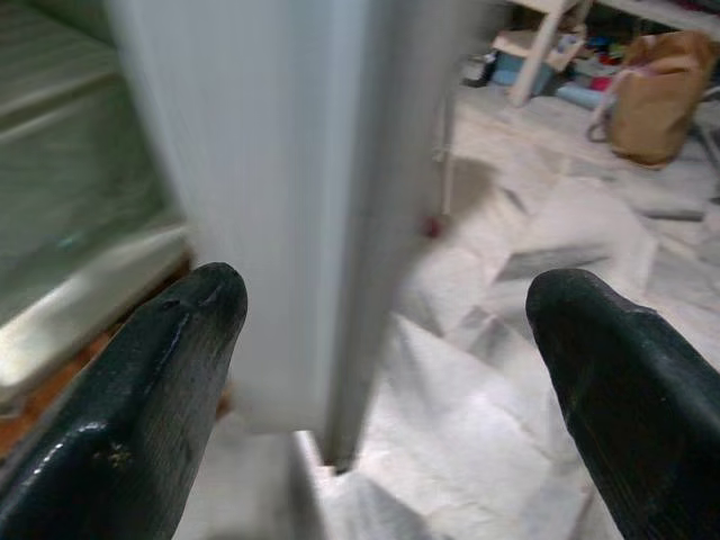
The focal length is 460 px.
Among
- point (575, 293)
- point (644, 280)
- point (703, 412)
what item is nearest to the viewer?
point (703, 412)

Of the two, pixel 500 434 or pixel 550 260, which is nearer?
pixel 500 434

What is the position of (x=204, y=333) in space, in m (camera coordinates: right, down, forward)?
(-0.027, 0.012, 0.078)

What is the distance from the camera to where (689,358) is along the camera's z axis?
0.064 metres

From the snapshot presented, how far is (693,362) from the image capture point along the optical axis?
6.3cm

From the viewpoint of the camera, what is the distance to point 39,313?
1.884 feet

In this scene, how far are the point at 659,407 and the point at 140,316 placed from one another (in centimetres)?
7.9

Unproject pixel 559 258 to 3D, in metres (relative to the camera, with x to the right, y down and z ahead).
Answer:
(0.509, -0.018, 1.138)

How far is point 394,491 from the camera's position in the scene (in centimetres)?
75.5

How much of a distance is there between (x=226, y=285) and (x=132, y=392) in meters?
0.036

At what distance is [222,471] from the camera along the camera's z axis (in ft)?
2.449

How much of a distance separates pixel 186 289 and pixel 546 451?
89.9 centimetres

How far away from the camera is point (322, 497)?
736 mm

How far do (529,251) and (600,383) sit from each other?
1139 millimetres

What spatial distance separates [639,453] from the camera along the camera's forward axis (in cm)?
6.6

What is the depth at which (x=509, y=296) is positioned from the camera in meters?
1.038

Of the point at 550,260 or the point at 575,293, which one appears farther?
the point at 550,260

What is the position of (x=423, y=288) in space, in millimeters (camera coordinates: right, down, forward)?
(146, 53, 1024)

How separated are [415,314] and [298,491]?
0.422 meters

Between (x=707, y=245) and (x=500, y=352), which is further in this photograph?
(x=707, y=245)

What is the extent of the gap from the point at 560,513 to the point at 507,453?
12.1cm

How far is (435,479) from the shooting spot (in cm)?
77.4

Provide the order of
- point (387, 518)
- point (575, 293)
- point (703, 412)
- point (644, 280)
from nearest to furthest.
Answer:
point (703, 412)
point (575, 293)
point (387, 518)
point (644, 280)
